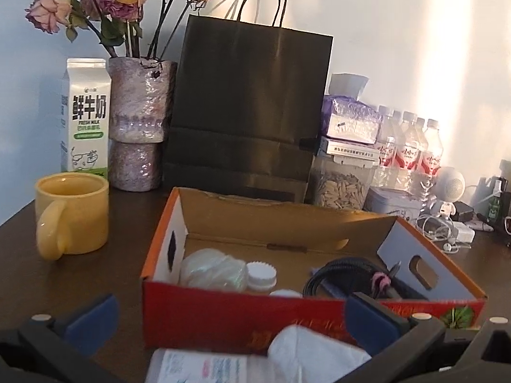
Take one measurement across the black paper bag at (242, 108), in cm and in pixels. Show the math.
Physical size ≈ 25.4 cm
Edges: (174, 98), (320, 121)
Size in pixels = √((320 − 174)² + (121 − 98)²) = 148 px
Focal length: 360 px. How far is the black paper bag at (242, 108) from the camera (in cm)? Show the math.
Depth = focal length × physical size / size in pixels = 360 × 25.4 / 148 = 61.8 cm
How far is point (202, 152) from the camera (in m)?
0.61
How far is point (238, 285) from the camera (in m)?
0.32
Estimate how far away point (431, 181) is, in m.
0.71
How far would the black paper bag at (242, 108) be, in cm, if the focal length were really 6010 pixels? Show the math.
Depth = focal length × physical size / size in pixels = 6010 × 25.4 / 148 = 1031.4 cm
